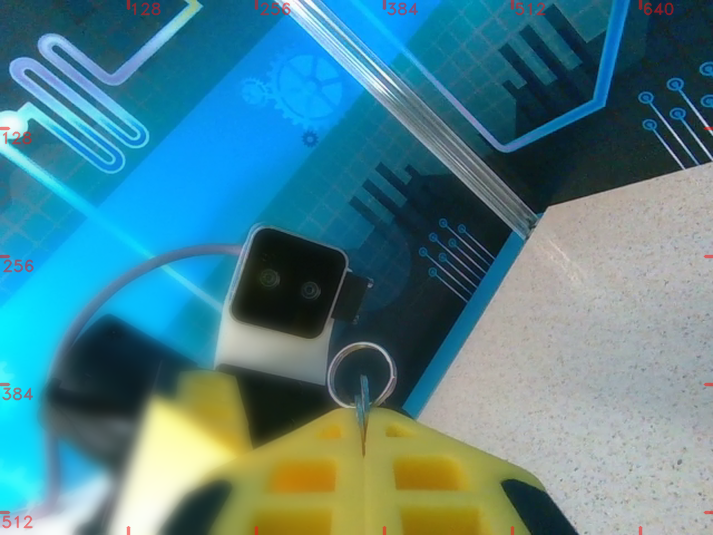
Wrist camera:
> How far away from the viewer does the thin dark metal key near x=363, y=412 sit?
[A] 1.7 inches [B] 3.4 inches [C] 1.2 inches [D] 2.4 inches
B
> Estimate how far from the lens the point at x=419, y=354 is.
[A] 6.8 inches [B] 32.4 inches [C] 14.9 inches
B
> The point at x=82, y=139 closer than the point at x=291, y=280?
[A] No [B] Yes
A
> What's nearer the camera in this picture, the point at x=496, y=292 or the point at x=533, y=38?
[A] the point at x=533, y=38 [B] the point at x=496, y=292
A
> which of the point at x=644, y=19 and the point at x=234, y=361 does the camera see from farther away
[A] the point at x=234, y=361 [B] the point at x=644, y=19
B
